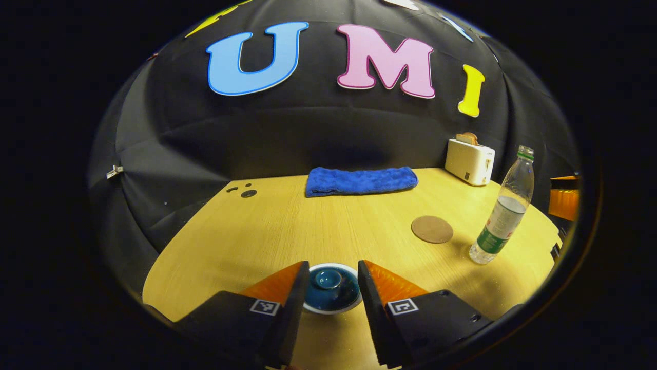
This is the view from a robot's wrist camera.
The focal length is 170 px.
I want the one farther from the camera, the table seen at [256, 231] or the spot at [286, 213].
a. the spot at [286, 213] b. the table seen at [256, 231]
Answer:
a.
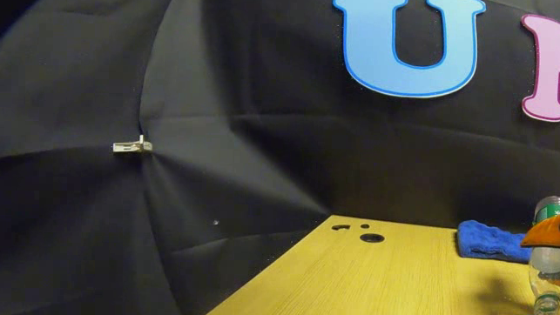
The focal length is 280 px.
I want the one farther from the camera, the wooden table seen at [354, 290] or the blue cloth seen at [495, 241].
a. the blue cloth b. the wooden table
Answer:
a.
